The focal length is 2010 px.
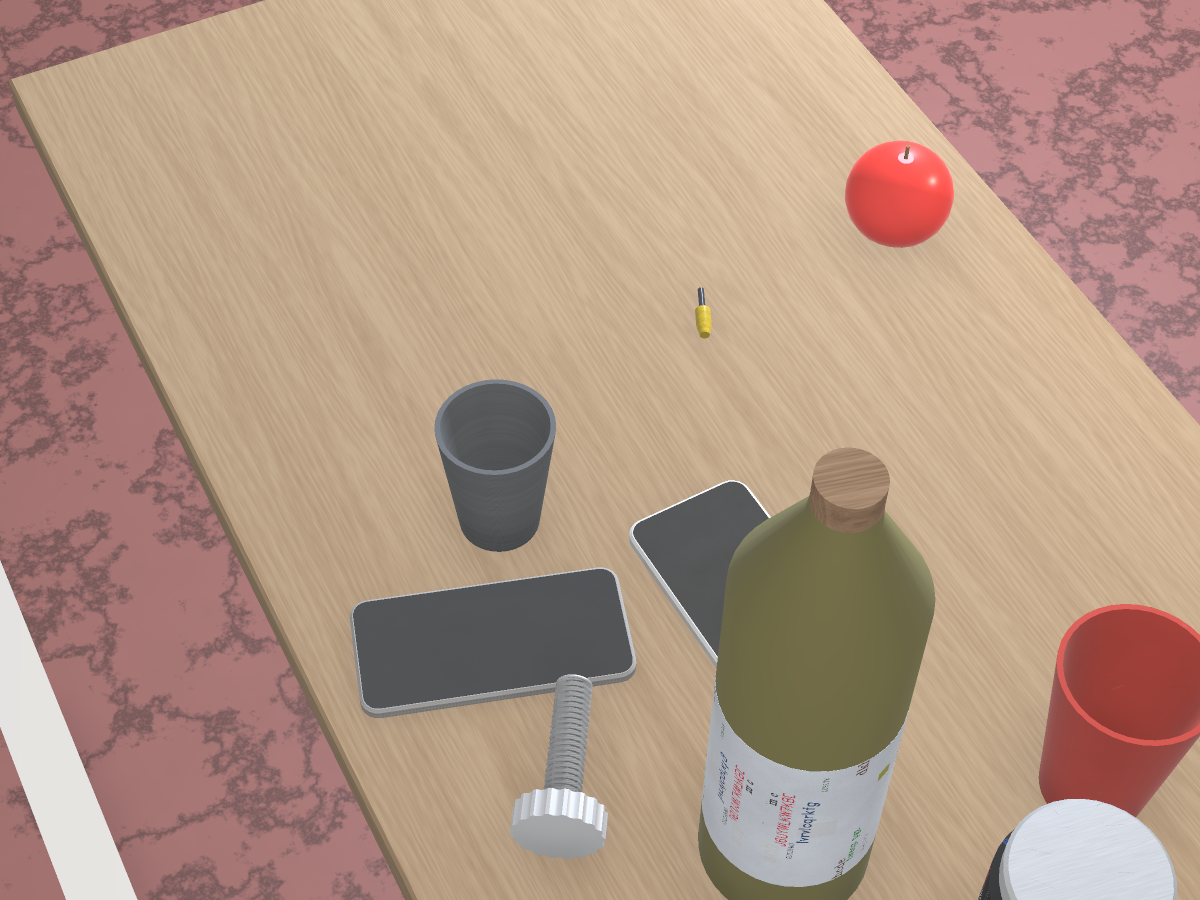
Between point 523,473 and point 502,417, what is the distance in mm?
60

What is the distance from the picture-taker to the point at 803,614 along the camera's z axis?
2.657 ft

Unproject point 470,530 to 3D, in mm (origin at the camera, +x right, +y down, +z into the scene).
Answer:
(-73, 45, 1127)

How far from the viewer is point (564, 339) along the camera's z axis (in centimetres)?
123.5

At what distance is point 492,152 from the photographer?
1334 millimetres

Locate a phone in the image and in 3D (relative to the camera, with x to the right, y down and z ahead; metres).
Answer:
(489, 641), at (-0.060, 0.104, 1.091)

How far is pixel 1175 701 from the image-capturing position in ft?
3.299

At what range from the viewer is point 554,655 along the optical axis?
3.563 ft

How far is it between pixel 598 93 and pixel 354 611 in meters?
0.448

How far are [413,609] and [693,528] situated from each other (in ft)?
0.542

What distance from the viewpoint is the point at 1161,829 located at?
3.400 ft

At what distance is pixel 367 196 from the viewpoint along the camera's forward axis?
1.308 metres

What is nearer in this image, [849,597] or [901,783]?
[849,597]

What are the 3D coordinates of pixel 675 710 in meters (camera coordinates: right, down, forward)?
(0.040, 0.140, 1.076)

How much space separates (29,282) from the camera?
2.283 m

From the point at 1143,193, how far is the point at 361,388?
4.754ft

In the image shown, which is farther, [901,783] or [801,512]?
[901,783]

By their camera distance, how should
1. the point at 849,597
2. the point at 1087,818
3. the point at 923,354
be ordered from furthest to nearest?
the point at 923,354 > the point at 1087,818 > the point at 849,597
